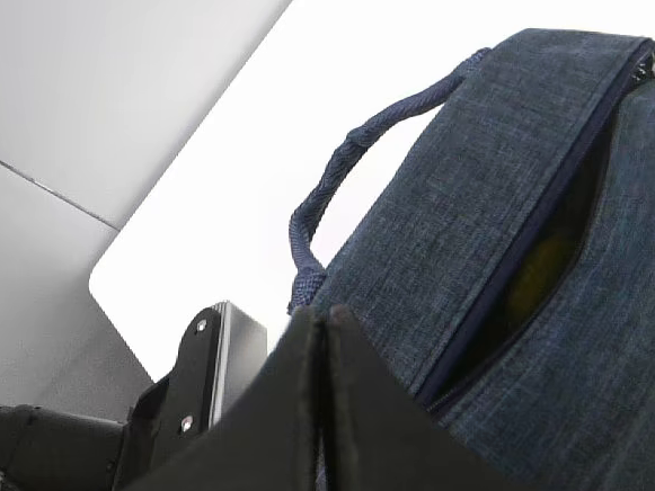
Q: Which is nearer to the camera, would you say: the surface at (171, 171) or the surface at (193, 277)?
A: It's the surface at (193, 277).
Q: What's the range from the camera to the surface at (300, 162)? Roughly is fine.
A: Roughly 56 cm from the viewpoint.
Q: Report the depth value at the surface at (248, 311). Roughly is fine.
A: Approximately 51 cm.
